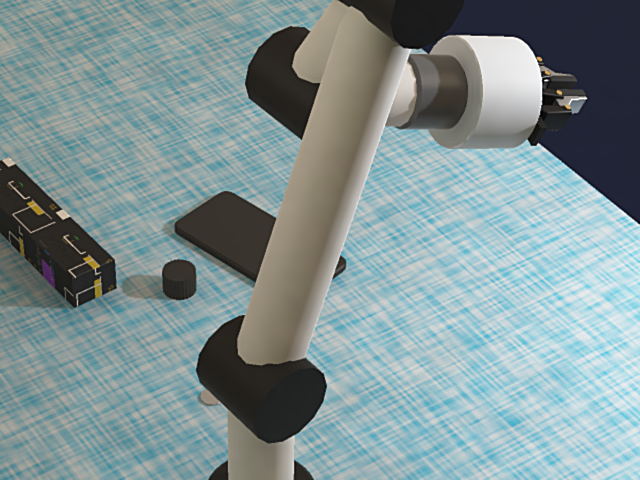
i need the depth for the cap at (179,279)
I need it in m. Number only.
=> 1.69
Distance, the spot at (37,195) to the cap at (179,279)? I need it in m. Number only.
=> 0.16
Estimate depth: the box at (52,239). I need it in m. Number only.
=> 1.70
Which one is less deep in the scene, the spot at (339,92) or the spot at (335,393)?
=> spot at (339,92)
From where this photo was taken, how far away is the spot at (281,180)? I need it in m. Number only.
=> 1.83
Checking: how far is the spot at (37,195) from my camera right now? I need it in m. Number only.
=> 1.75
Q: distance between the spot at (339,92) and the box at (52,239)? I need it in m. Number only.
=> 0.50
